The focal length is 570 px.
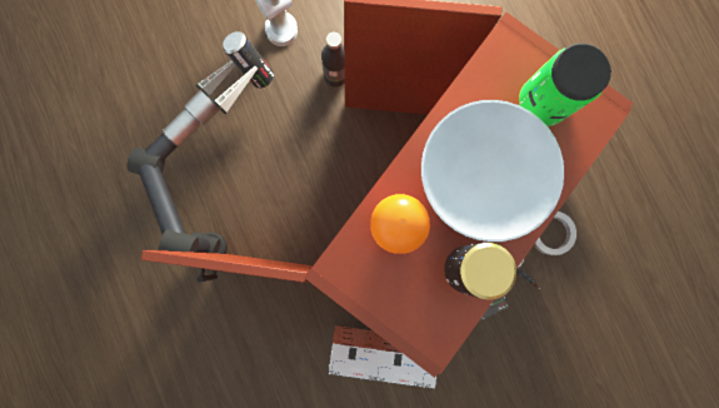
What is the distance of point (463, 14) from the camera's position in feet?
2.75

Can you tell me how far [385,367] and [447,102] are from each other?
1.680ft

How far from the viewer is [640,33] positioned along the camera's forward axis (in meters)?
1.44

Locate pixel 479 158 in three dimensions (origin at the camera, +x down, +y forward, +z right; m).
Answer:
(-0.064, 0.806, 0.168)

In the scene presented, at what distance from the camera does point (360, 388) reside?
1.34m

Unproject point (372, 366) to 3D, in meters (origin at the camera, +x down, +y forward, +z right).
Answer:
(0.298, 1.057, 0.023)

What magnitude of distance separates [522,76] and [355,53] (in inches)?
12.93

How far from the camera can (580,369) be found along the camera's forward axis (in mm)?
1354

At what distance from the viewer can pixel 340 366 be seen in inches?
41.55

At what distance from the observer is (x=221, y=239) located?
52.38 inches

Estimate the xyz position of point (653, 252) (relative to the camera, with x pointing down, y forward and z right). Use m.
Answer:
(0.115, 1.386, 0.704)

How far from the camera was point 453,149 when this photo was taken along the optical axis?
2.625 ft

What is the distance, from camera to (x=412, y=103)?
1.32 metres

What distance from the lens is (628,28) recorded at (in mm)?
1439

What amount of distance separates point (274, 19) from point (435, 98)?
0.41 meters

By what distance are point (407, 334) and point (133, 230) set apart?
84.4 centimetres

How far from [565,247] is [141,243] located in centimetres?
100.5
